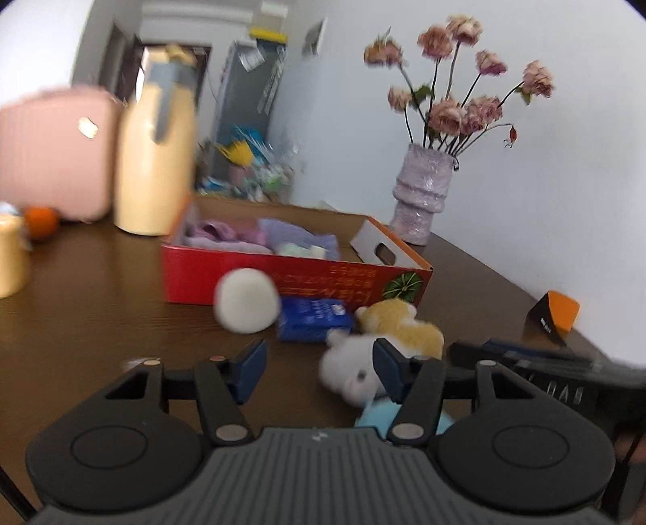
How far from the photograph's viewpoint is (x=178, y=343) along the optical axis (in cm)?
25.9

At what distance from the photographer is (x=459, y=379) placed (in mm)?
87

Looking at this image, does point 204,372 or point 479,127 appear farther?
point 479,127

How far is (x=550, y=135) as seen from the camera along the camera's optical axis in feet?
1.740

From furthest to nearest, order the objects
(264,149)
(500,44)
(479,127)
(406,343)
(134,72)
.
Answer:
1. (134,72)
2. (264,149)
3. (500,44)
4. (479,127)
5. (406,343)

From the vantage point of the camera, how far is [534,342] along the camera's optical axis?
0.402 metres

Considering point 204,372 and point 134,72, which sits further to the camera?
point 134,72

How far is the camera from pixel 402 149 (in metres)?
1.084

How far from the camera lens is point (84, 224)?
1.399 feet

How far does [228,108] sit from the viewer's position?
2.619 m

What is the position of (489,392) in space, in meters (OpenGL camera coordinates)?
(0.047, -0.035, -0.070)

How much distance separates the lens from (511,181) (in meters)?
0.662

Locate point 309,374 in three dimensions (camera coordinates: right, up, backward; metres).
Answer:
(-0.011, -0.097, -0.266)

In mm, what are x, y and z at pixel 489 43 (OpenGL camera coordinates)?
(524, 705, -628)

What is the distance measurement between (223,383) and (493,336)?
435 mm

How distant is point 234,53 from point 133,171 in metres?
2.835

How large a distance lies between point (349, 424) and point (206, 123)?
4643mm

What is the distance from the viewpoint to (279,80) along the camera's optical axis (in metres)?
2.626

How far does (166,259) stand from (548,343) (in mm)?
589

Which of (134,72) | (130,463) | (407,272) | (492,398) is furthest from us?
(134,72)

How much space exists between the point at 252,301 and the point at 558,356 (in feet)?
0.891

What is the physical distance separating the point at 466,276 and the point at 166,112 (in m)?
0.650

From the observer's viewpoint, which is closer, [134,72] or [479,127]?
[479,127]
